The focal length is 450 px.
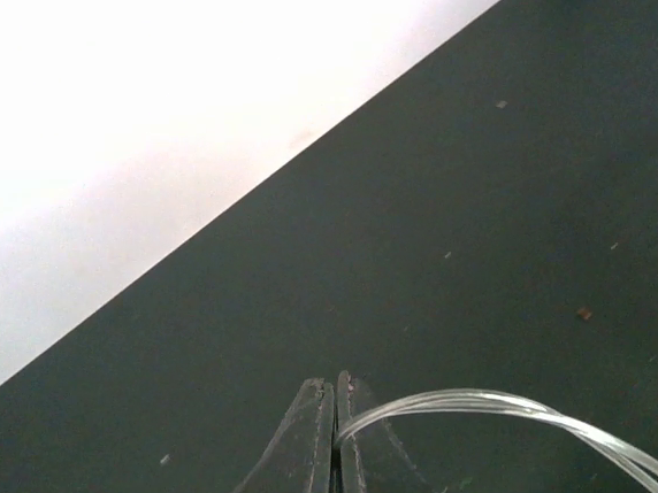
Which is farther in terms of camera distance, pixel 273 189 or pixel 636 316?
pixel 273 189

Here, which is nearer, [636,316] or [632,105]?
[636,316]

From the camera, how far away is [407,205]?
1.575 feet

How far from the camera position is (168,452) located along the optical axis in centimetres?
38.0

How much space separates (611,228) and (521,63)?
27.1 cm

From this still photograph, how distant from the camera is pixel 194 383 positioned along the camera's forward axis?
412 mm

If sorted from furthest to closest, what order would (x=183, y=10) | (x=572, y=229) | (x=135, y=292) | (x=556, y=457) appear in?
(x=135, y=292)
(x=572, y=229)
(x=183, y=10)
(x=556, y=457)

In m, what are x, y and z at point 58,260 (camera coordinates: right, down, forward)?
(-0.257, 0.013, 0.430)

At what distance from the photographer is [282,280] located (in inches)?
17.97

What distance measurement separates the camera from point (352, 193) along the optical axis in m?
0.504

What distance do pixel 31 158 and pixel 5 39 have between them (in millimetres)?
90

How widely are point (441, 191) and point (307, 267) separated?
0.164m

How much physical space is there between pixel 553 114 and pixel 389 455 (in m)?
0.549

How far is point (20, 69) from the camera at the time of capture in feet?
1.083

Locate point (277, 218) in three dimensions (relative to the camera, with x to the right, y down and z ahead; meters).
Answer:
(-0.057, -0.031, 0.506)

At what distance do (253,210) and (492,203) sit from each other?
261 millimetres

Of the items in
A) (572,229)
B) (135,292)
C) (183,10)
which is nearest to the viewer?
(183,10)

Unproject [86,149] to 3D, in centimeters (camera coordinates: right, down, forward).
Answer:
(-21.0, -8.4, 39.3)

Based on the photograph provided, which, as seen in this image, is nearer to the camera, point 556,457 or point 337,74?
point 556,457

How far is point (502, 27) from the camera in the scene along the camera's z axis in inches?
24.78

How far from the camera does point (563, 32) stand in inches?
23.48

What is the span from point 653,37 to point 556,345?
45.3 centimetres

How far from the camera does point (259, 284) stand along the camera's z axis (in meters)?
0.459
